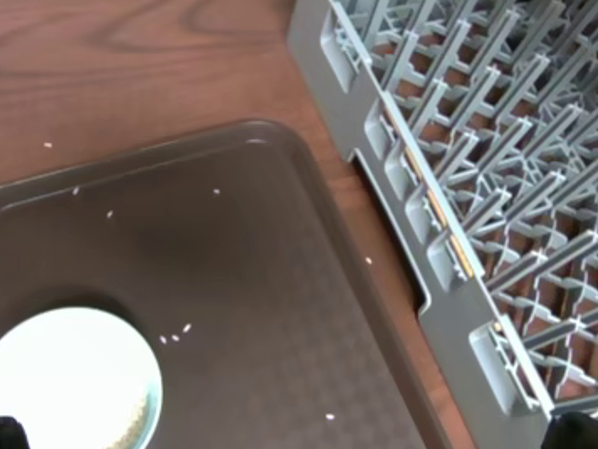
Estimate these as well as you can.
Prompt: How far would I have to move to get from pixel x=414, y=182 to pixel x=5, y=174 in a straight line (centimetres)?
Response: 33.6

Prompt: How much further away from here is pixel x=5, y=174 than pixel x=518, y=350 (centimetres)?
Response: 10.2

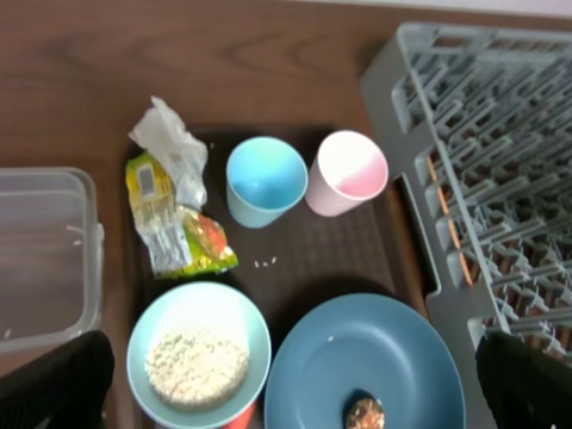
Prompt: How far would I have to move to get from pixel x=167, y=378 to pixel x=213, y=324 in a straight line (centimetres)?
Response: 6.0

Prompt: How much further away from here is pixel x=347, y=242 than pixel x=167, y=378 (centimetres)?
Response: 10.7

